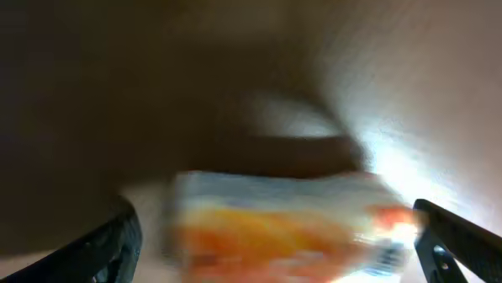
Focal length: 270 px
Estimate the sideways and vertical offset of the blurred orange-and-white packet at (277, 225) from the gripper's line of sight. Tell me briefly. Approximately 4 mm to the right and 11 mm up.
